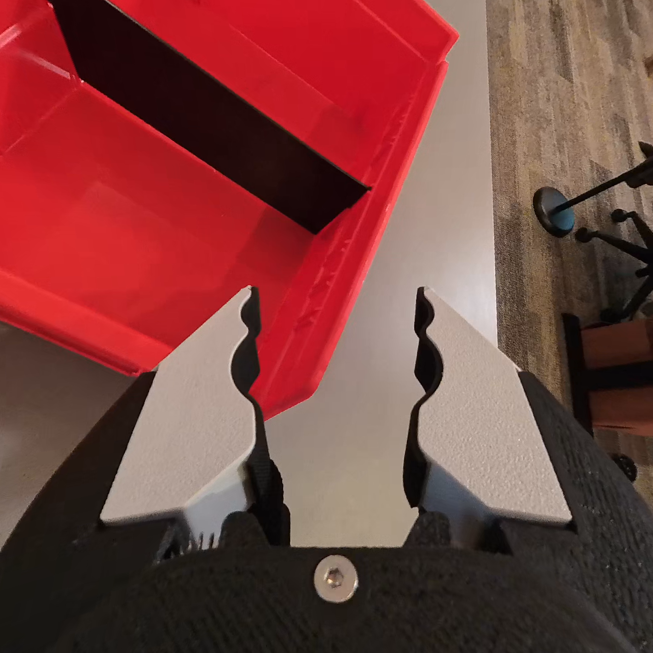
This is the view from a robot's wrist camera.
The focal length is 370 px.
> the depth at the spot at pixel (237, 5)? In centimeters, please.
approximately 28.8 cm
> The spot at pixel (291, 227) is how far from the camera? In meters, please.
approximately 0.282 m
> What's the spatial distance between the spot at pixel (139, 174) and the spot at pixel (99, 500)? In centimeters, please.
approximately 23.9 cm
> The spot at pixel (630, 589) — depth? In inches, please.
approximately 2.0 in
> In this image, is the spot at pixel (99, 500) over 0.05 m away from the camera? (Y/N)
Y
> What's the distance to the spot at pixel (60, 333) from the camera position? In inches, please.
approximately 6.5 in
